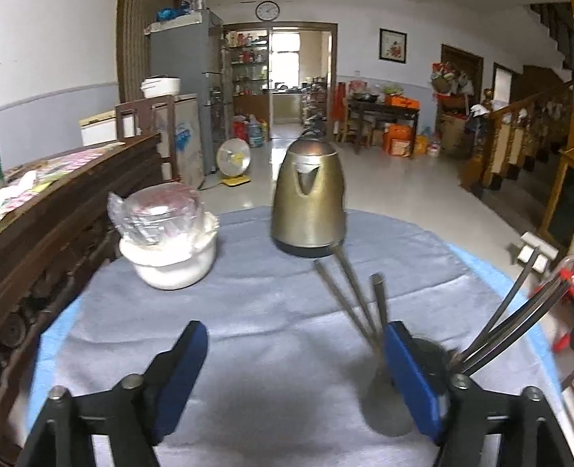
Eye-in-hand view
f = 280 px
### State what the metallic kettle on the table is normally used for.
boiling water

### Which has the lower depth value, pixel (339, 429) or the brass kettle at (309, 198)?
Pixel (339, 429) sits closer.

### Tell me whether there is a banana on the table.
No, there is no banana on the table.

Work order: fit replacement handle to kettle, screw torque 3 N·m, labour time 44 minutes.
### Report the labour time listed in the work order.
44 minutes

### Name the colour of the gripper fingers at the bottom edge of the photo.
black

